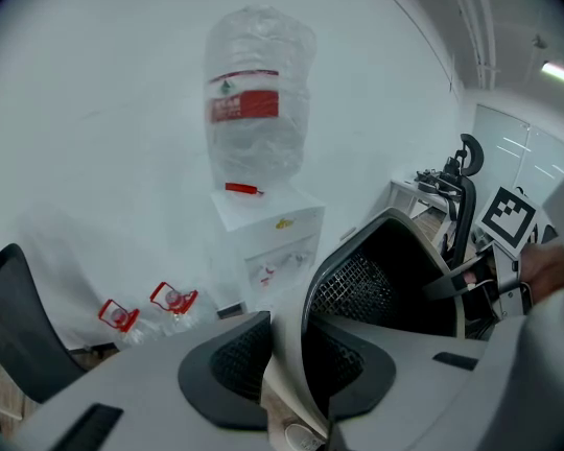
Between the surface at <262, 123> and the surface at <182, 115>, the one closer to the camera is the surface at <262, 123>.
Between the surface at <271, 101> and the surface at <177, 212>, the one closer to the camera is the surface at <271, 101>.
Between the surface at <324, 165> and the surface at <226, 144>, the one closer to the camera is the surface at <226, 144>.
Looking through the camera, the surface at <269, 97> is about 27.5 centimetres away.
Measured in 3D, the distance from the surface at <262, 123> to the surface at <271, 101> is 4.9 centimetres.
The vector from the surface at <324, 165> to the surface at <177, 212> has a length of 70.3 centimetres.
distance from the surface at <226, 144> to the surface at <182, 115> is roughly 25.5 centimetres
